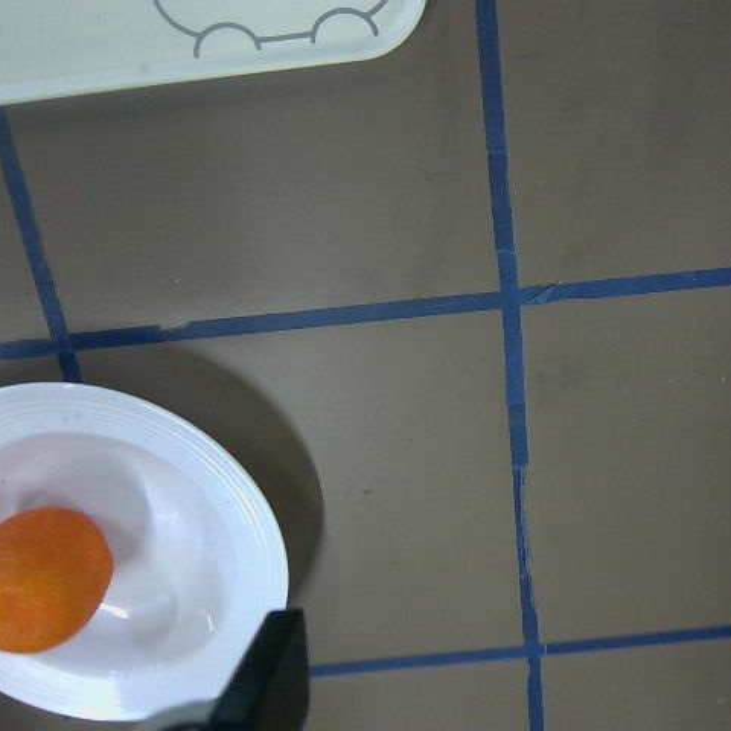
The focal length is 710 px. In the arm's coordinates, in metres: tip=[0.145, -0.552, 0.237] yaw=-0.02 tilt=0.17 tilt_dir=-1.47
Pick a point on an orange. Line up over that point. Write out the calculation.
Orange: at (43, 562)
Spot straight below the gripper: (476, 347)
Error right in the picture ≈ -0.232 m
Error up in the picture ≈ -0.097 m
Picture right, in the arm's axes = (cos(yaw), sin(yaw)) = (cos(-0.02), sin(-0.02)) = (1.000, -0.020)
Picture up, in the arm's axes = (-sin(yaw), cos(yaw)) = (0.020, 1.000)
Move = error right × picture right + error up × picture up = -0.232 × (1.000, -0.020) + (-0.097) × (0.020, 1.000) = (-0.234, -0.092) m
Target = tip + move = (0.145, -0.552) + (-0.234, -0.092) = (-0.089, -0.644) m
Length of the move = √((-0.234)² + (-0.092)²) = 0.251 m
Lined up before moving (within 0.02 m)? 0.251 ≥ 0.02, so no
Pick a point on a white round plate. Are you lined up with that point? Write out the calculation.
White round plate: at (185, 518)
Spot straight below the gripper: (476, 347)
Error right in the picture ≈ -0.174 m
Error up in the picture ≈ -0.099 m
Picture right, in the arm's axes = (cos(yaw), sin(yaw)) = (cos(-0.02), sin(-0.02)) = (1.000, -0.020)
Picture up, in the arm's axes = (-sin(yaw), cos(yaw)) = (0.020, 1.000)
Move = error right × picture right + error up × picture up = -0.174 × (1.000, -0.020) + (-0.099) × (0.020, 1.000) = (-0.176, -0.096) m
Target = tip + move = (0.145, -0.552) + (-0.176, -0.096) = (-0.031, -0.648) m
Length of the move = √((-0.176)² + (-0.096)²) = 0.200 m
Lined up (within 0.02 m)? 0.200 ≥ 0.02, so no
